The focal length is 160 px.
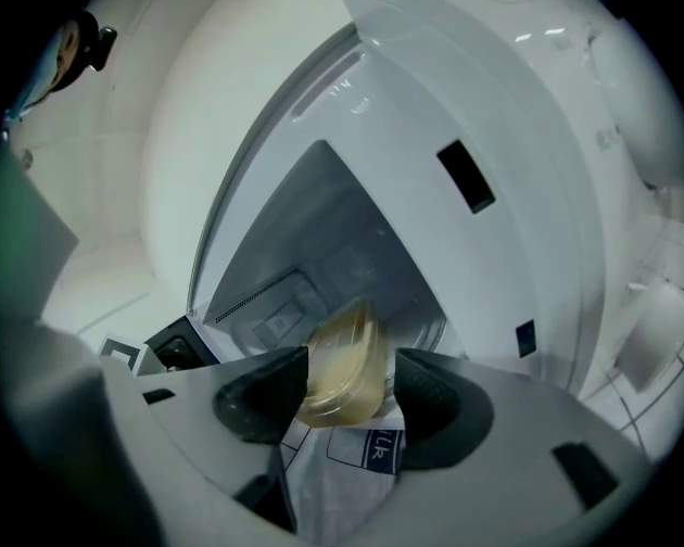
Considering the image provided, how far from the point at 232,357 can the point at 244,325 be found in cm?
6.1

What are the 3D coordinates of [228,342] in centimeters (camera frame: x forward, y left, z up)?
(21.7, 17.6, -10.7)

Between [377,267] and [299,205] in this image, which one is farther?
[377,267]

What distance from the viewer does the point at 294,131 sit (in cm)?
5.4

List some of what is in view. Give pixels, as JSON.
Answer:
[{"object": "container", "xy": [342, 365]}]

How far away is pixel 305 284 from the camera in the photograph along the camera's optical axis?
0.412 meters

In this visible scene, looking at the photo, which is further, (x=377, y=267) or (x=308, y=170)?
(x=377, y=267)

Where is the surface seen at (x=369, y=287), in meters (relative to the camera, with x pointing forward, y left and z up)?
(0.375, -0.064, -0.031)

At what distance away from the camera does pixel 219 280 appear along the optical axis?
121 millimetres

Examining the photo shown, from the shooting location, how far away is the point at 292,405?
0.232 ft

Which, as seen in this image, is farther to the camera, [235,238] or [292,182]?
[235,238]

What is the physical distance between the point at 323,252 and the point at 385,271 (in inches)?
6.11

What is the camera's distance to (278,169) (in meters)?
0.064

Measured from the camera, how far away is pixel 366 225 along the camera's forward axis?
1.066ft

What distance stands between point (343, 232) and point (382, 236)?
8.5 cm

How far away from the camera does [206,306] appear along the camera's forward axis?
15.9cm

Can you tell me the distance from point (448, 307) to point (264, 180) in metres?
0.102

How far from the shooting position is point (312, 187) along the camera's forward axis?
0.090 metres
